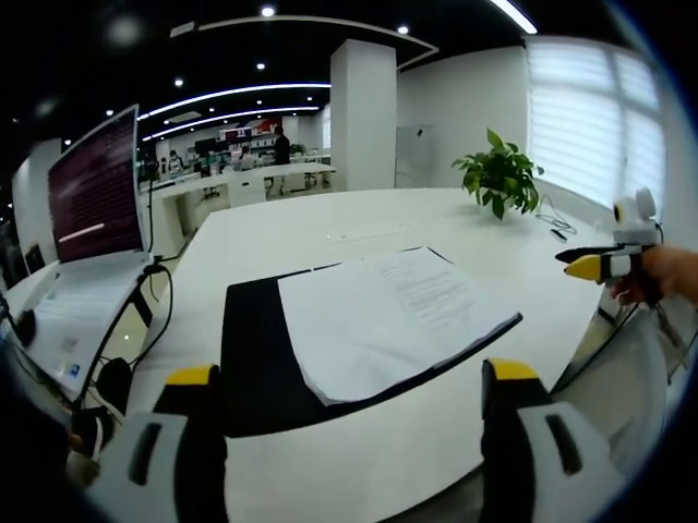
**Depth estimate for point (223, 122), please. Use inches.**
200.6 in

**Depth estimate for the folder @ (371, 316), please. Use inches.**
13.8 in

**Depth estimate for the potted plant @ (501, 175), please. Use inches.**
28.7 in

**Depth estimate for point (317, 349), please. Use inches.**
11.6 in

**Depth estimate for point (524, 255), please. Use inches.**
21.6 in

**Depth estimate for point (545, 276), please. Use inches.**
17.5 in

